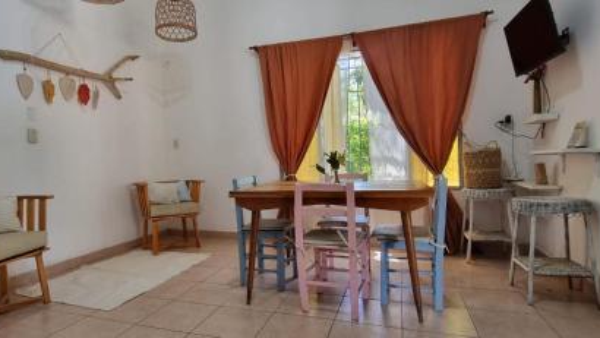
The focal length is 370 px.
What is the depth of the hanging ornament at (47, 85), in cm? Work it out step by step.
Edges: (46, 70), (51, 103)
Real size ≈ 28.6 cm
Size in pixels = sqrt((51 - 46)^2 + (103 - 70)^2) = 33 px
Distance from the camera = focal length * real size / size in pixels = 370 * 28.6 / 33 = 320.7 cm
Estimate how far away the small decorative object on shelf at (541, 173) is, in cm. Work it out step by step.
Edges: (540, 162), (542, 185)
Real size ≈ 18.3 cm
Size in pixels = sqrt((542 - 540)^2 + (185 - 162)^2) = 23 px
Distance from the camera = focal length * real size / size in pixels = 370 * 18.3 / 23 = 294.4 cm
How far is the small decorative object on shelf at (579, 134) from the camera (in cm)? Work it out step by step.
Edges: (578, 121), (578, 147)
Real size ≈ 16.6 cm
Size in pixels = 147 - 121 = 26 px
Distance from the camera = focal length * real size / size in pixels = 370 * 16.6 / 26 = 236.2 cm
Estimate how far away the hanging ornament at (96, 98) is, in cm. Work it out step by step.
Edges: (97, 85), (94, 109)
Real size ≈ 24.9 cm
Size in pixels = sqrt((97 - 94)^2 + (109 - 85)^2) = 24 px
Distance from the camera = focal length * real size / size in pixels = 370 * 24.9 / 24 = 383.9 cm
